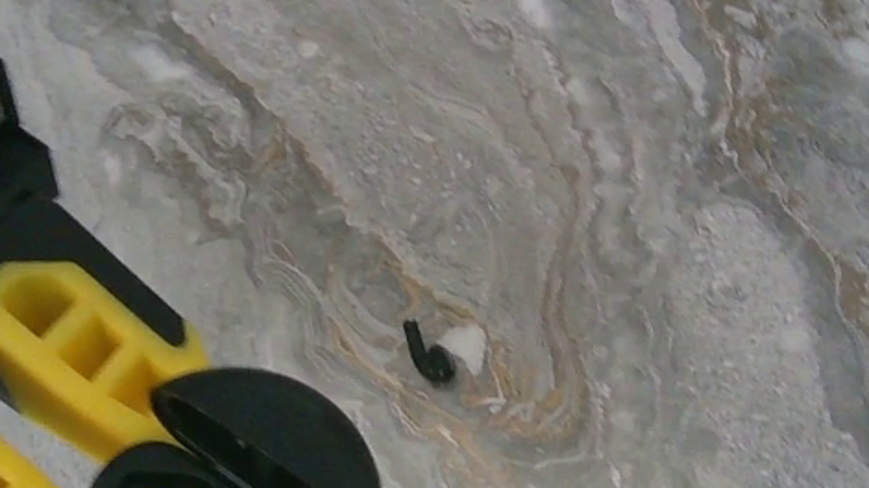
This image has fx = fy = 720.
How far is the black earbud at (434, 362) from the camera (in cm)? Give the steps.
Real size ≈ 2.8 cm
Edge pixels: (405, 333), (452, 380)
Apparent size = sqrt((452 - 405)^2 + (380 - 333)^2) = 66 px
Distance = focal length * real size / apparent size = 720 * 2.8 / 66 = 30.5 cm
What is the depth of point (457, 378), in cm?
29.4
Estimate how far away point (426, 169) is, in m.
0.332
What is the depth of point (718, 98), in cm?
32.1
